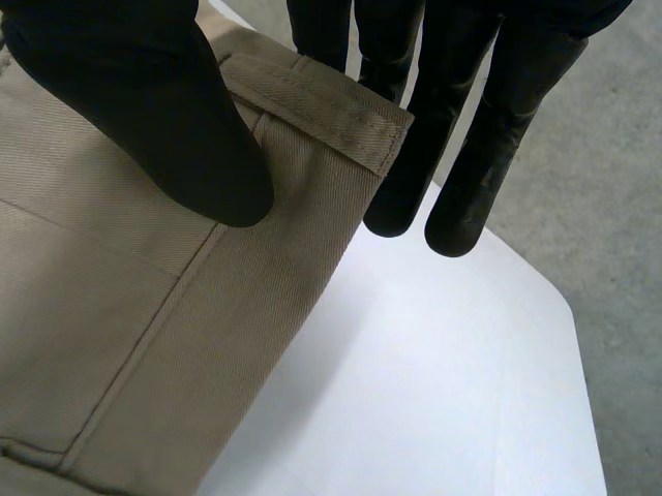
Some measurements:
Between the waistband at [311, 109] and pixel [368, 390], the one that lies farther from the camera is pixel [368, 390].
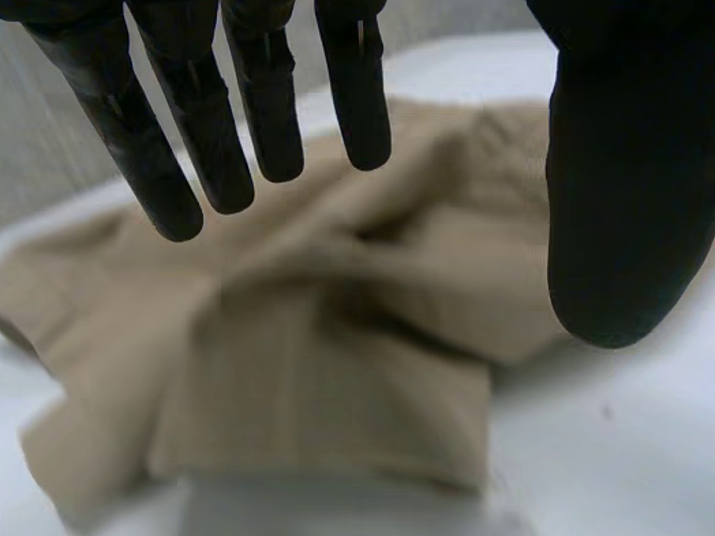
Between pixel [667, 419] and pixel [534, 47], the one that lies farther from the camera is pixel [534, 47].
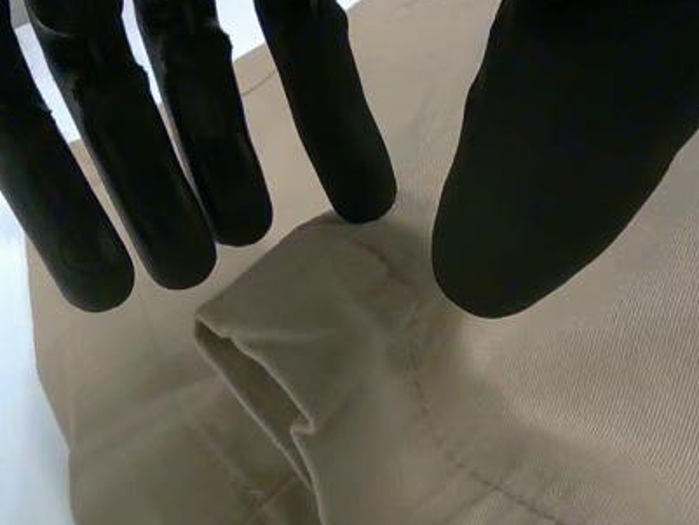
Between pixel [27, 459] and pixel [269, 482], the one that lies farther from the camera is pixel [27, 459].
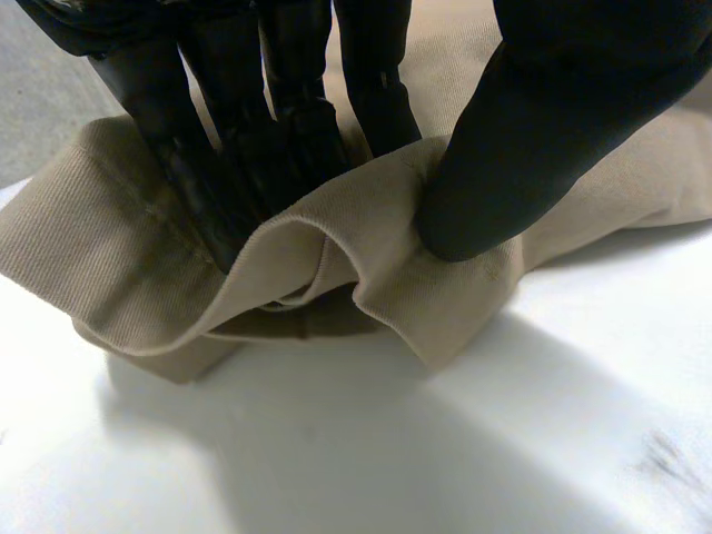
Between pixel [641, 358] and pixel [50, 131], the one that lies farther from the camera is pixel [50, 131].
